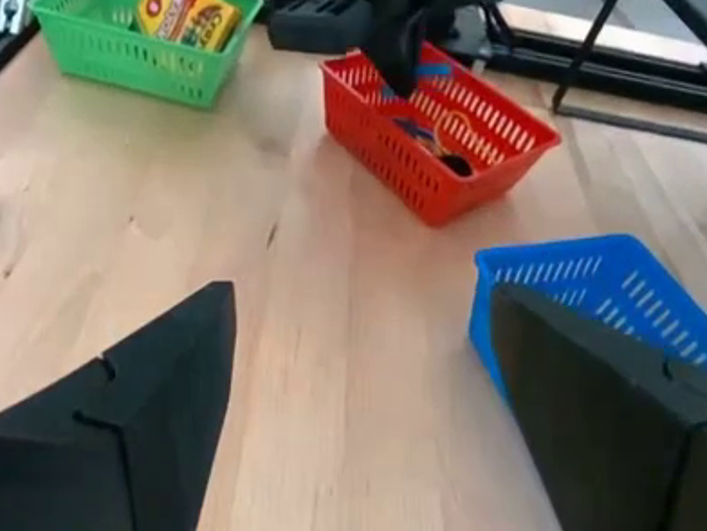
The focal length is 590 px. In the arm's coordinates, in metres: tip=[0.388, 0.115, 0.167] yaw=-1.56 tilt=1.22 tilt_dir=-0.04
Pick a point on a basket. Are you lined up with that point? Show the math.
Basket: at (455, 139)
Where the gripper would land if lowered straight down: below the image
Offset right in the image ≈ 0.131 m
Offset up in the image ≈ 0.328 m
Image right, in the arm's axes = (cos(yaw), sin(yaw)) = (cos(-1.56), sin(-1.56)) = (0.011, -1.000)
Image up, in the arm's axes = (-sin(yaw), cos(yaw)) = (1.000, 0.011)
Move = offset right · image right + offset up · image up = 0.131 · (0.011, -1.000) + 0.328 · (1.000, 0.011) = (0.329, -0.127) m
Target = tip + move = (0.388, 0.115) + (0.329, -0.127) = (0.717, -0.012) m
Distance to move = √(0.329² + (-0.127)²) = 0.353 m
Lined up (within 0.02 m)? 0.353 ≥ 0.02, so no
